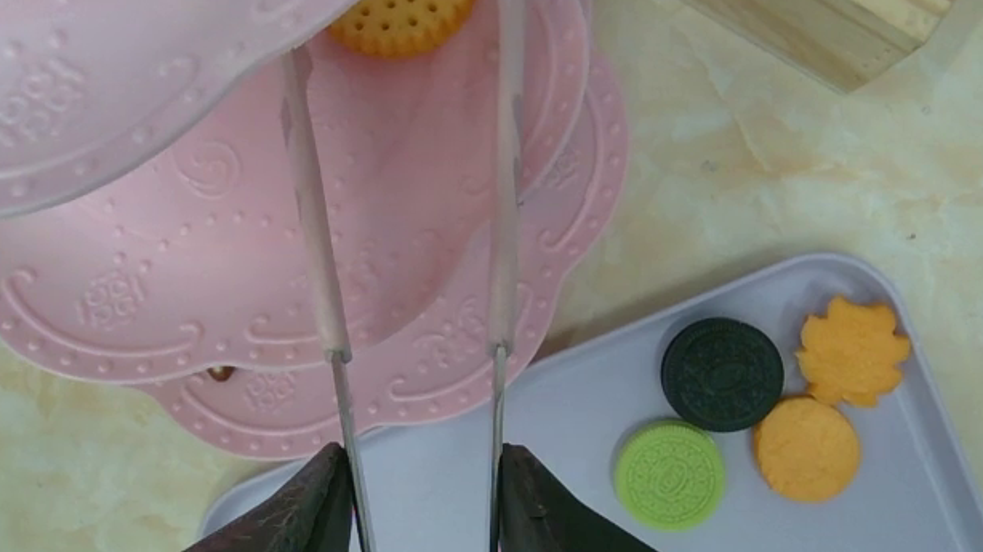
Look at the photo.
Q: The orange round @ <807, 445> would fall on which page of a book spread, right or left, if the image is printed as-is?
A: right
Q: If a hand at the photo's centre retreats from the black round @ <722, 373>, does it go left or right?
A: left
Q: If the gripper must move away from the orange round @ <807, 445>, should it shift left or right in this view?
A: left
